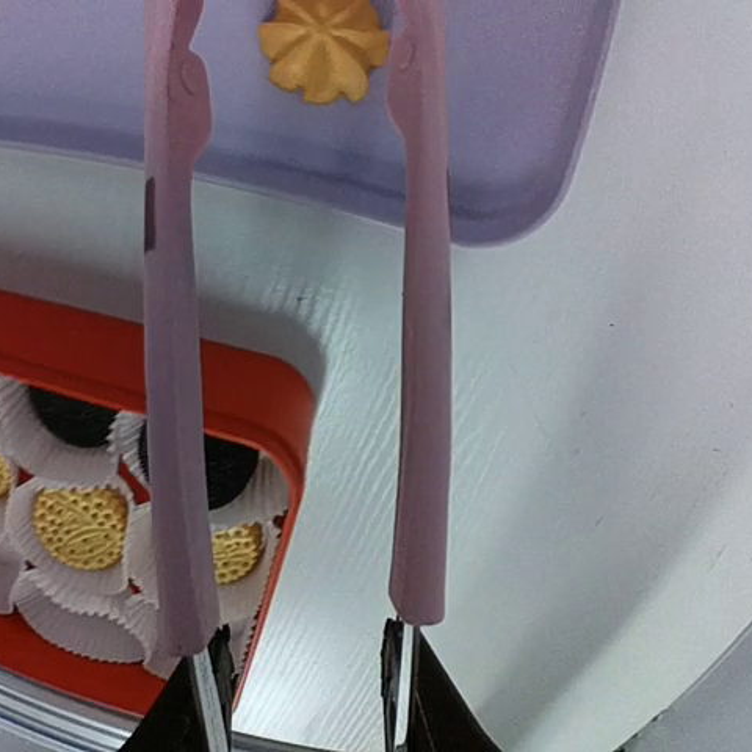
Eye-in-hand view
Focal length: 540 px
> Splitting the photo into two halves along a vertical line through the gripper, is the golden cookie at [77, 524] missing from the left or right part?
right
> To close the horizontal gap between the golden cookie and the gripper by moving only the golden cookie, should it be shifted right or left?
right
